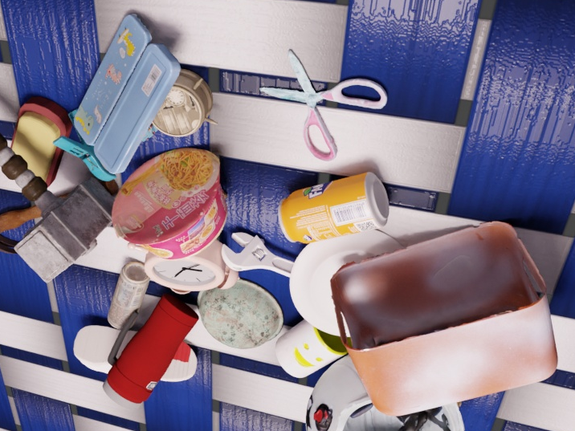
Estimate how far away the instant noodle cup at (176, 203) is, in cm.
109.9
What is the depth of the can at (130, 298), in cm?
132.4
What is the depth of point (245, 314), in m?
1.26
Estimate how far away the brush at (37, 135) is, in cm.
119.4
